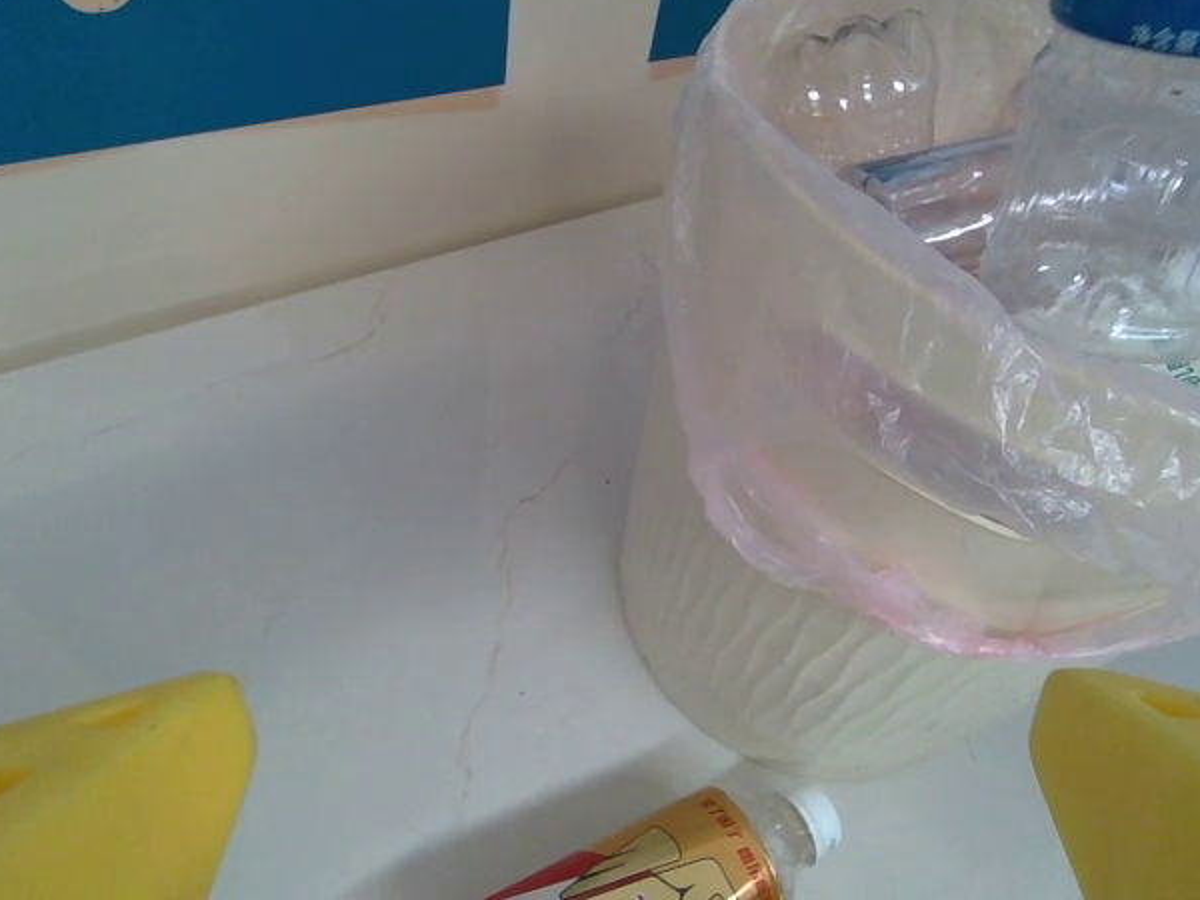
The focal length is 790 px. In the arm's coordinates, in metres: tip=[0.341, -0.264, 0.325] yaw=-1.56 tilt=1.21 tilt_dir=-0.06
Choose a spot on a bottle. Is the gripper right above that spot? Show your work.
Bottle: at (1129, 245)
Going straight down, the gripper lands: below the image
Error right in the image ≈ 0.129 m
Error up in the image ≈ 0.132 m
Image right, in the arm's axes = (cos(yaw), sin(yaw)) = (cos(-1.56), sin(-1.56)) = (0.011, -1.000)
Image up, in the arm's axes = (-sin(yaw), cos(yaw)) = (1.000, 0.011)
Move = error right × image right + error up × image up = 0.129 × (0.011, -1.000) + 0.132 × (1.000, 0.011) = (0.133, -0.128) m
Target = tip + move = (0.341, -0.264) + (0.133, -0.128) = (0.474, -0.392) m
Length of the move = √(0.133² + (-0.128)²) = 0.185 m
Lined up (within 0.02 m)? 0.185 ≥ 0.02, so no
